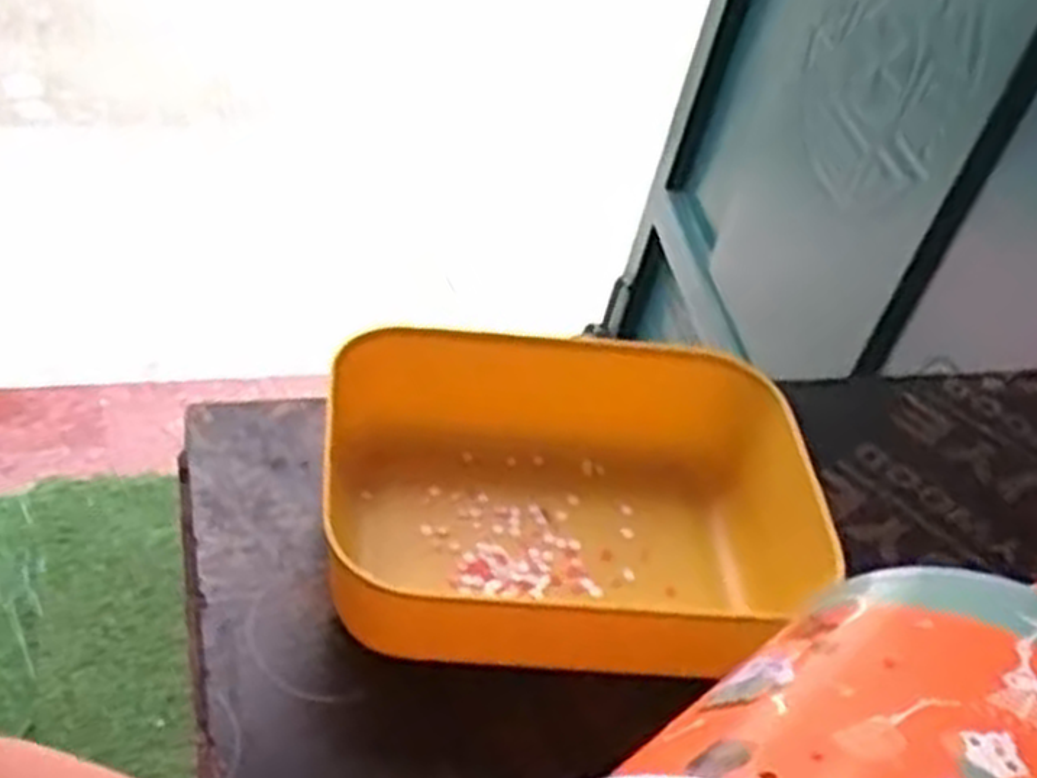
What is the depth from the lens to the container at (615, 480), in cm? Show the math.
Edge pixels: (321, 492), (835, 523)
Physical span across the line of sight ~ 20.8 cm
Span in pixels = sqrt((835 - 321)**2 + (523 - 492)**2) = 515 px
Focal length ~ 1150 px
Depth = focal length * physical span / span in pixels = 1150 * 20.8 / 515 = 46.4 cm
